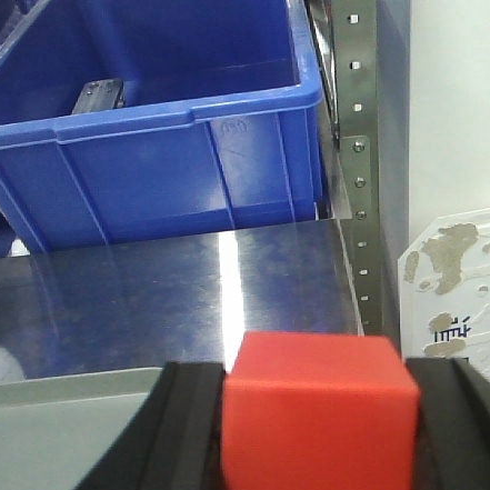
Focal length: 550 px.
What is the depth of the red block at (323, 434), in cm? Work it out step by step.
Real size ~ 3.3 cm
Opposite edges: (222, 431), (413, 437)
Apparent size = sqrt((413 - 222)**2 + (437 - 431)**2) = 191 px
Distance = focal length * real size / apparent size = 550 * 3.3 / 191 = 9.5 cm
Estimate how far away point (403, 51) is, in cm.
69.6
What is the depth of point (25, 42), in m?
0.65
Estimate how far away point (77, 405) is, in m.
0.39
